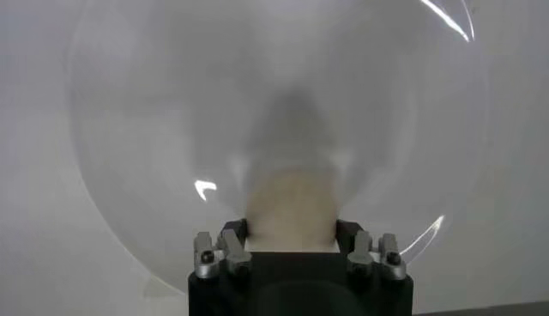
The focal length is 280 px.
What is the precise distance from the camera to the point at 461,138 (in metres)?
0.244

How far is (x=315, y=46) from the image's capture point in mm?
226

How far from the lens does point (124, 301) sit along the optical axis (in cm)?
24.5

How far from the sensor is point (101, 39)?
0.199m

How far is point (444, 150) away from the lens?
245 mm

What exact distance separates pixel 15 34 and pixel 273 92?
201 mm

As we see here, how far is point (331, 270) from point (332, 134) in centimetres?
11.9

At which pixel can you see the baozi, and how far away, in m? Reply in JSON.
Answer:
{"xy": [292, 201], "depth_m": 0.231}

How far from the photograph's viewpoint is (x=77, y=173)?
229 mm

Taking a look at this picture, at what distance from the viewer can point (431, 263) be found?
0.869 feet

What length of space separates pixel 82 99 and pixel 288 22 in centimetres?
16.4

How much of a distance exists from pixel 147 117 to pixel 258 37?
108 millimetres

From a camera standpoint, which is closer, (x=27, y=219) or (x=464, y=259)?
(x=27, y=219)

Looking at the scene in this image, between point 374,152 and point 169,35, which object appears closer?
point 169,35

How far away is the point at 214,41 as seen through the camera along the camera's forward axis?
21.8 cm

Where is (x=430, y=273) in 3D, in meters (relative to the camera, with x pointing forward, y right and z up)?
(0.266, 0.146, -0.109)

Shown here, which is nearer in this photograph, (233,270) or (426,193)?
(233,270)

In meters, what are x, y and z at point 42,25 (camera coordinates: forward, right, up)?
(0.214, -0.180, 0.103)
